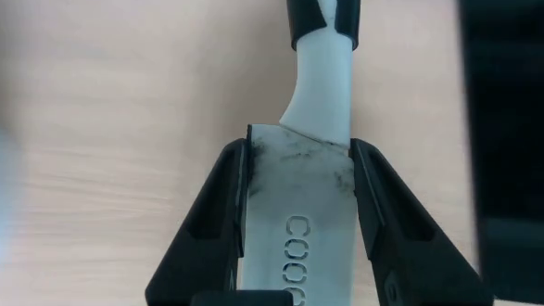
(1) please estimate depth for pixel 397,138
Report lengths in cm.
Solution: Pixel 397,138 sits about 24.2 centimetres away.
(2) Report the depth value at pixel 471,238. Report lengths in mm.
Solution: 213 millimetres from the camera.
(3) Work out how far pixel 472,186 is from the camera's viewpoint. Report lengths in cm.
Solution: Around 22.5 centimetres.
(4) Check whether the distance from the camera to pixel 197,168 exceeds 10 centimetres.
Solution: Yes
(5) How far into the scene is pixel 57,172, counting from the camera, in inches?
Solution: That's 10.0 inches.
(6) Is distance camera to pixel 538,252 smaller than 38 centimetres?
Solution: Yes
